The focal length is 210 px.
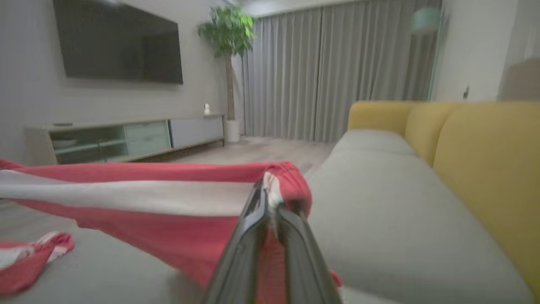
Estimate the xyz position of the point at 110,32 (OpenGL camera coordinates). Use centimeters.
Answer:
(-147.3, 126.5, -184.7)

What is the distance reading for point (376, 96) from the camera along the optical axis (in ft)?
10.182

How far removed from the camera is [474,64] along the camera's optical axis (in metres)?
1.509

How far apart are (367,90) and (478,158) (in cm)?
278.6

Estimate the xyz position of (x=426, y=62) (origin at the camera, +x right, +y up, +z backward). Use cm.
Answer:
(211.8, 144.5, -274.2)

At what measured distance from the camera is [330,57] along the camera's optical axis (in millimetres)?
3210

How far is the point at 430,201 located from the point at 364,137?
4.166ft

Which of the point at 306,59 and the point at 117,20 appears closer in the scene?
the point at 117,20

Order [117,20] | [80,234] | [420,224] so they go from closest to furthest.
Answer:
[80,234] < [420,224] < [117,20]

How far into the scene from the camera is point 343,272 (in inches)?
17.54

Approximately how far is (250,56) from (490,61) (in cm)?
334.7

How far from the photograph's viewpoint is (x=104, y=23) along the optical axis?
1789mm

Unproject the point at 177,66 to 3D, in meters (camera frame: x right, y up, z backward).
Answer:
(-1.144, 1.266, -2.538)

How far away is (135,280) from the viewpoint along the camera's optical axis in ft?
1.102

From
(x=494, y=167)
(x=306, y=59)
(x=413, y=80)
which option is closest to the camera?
(x=494, y=167)

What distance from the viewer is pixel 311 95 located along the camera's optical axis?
348.3cm

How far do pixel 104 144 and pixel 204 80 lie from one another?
175.5 cm

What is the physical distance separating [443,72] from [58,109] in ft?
12.437

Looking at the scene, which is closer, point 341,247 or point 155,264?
point 155,264

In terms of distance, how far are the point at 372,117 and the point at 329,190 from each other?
6.670 feet

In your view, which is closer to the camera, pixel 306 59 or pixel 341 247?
pixel 341 247

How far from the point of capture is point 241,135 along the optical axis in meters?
4.116

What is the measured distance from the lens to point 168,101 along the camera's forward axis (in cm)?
256.7
